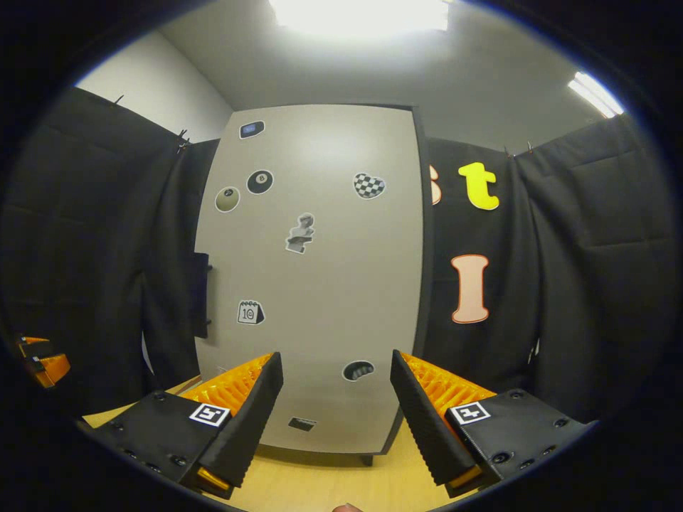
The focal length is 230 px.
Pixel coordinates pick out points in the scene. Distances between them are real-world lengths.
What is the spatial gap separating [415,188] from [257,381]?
1.076 feet

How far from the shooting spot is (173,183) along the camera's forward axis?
723 mm

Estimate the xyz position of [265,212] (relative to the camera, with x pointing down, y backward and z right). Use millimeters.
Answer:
(-70, -306, -107)

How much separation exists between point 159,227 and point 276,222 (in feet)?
2.60

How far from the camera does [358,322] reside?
0.30 metres

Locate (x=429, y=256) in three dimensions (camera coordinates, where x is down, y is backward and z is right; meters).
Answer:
(0.000, -0.308, 0.125)

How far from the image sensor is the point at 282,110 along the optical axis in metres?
0.33

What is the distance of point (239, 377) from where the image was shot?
0.10m

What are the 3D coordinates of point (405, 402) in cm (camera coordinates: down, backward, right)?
(9.6, -10.3, 3.8)

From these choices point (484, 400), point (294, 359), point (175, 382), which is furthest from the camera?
point (175, 382)

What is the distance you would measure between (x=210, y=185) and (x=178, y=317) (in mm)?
736

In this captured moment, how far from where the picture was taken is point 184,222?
736 millimetres

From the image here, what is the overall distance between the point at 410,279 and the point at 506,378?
0.94 metres

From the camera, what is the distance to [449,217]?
0.95 metres

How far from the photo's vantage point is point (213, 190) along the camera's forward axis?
0.31m

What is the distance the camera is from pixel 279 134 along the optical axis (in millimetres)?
319

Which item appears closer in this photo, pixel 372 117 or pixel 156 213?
pixel 372 117

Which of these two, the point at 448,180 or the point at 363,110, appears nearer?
the point at 363,110

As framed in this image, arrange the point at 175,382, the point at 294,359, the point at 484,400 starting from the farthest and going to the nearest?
the point at 175,382, the point at 294,359, the point at 484,400

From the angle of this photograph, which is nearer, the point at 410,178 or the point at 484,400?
the point at 484,400

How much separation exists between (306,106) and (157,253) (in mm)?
854

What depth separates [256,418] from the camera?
7.9cm

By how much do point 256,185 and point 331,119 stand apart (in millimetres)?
184
